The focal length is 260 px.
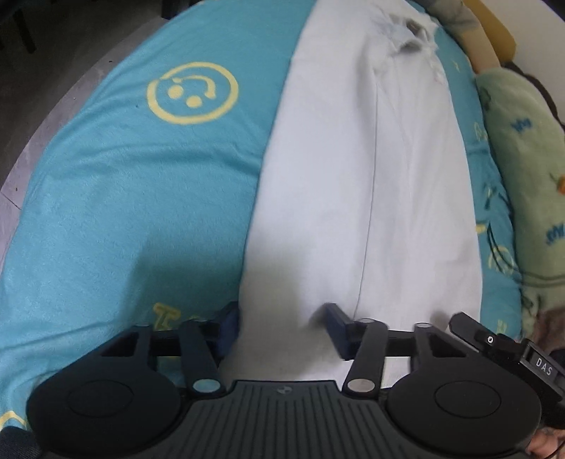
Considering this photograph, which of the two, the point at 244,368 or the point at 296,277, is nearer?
the point at 244,368

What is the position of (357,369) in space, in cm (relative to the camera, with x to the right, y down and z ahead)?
(2.1, 3.5, 6.8)

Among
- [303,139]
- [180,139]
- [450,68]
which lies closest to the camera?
[180,139]

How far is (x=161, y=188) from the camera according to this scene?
16.1 cm

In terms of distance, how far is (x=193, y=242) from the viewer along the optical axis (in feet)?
0.540

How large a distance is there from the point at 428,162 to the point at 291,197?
18.0cm

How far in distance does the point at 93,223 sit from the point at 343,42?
1.030ft

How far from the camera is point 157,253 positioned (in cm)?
15.5

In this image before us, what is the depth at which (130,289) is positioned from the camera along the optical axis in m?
0.145

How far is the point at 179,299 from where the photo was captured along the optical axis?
156 millimetres

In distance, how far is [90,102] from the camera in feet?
0.517

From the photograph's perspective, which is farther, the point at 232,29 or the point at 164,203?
the point at 232,29

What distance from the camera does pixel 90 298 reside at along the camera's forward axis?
0.134m

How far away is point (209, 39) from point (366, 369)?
0.938 ft

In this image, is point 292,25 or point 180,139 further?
point 292,25

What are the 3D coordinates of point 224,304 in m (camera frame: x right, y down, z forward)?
(-0.039, 0.038, 0.166)

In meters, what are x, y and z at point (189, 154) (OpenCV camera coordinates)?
(-0.067, -0.065, 0.170)

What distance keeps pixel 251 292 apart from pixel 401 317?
130 millimetres

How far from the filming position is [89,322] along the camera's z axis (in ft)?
0.428

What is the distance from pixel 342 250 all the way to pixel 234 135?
118 mm

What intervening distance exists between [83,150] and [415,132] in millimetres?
329

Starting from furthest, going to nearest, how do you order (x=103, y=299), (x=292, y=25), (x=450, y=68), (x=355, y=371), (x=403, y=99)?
1. (x=450, y=68)
2. (x=403, y=99)
3. (x=292, y=25)
4. (x=103, y=299)
5. (x=355, y=371)

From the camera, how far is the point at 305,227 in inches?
7.21
